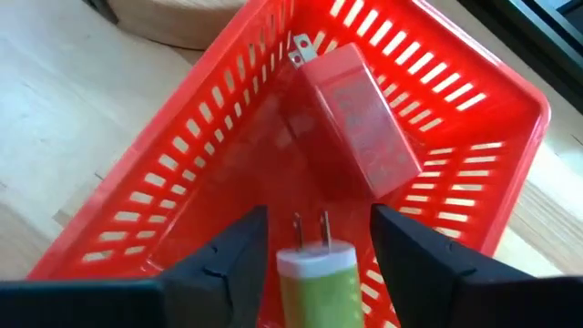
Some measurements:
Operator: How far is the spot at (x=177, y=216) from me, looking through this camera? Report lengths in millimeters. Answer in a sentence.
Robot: The estimated depth of the spot at (x=177, y=216) from the camera is 130 millimeters.
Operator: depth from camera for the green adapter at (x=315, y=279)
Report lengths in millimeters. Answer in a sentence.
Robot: From the lens, the green adapter at (x=315, y=279) is about 109 millimeters away.
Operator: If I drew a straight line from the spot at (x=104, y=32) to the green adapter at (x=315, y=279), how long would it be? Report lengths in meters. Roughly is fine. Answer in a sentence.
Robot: Measured in 3D, the distance from the spot at (x=104, y=32) to the green adapter at (x=315, y=279) is 0.15 meters.
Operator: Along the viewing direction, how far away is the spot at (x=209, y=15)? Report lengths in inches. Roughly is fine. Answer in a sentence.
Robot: The distance from the camera to the spot at (x=209, y=15) is 5 inches.
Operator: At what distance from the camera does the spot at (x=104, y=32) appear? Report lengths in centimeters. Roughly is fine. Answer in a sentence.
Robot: The z-distance from the camera to the spot at (x=104, y=32) is 14 centimeters.
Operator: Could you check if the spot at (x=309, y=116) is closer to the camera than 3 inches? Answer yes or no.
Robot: No
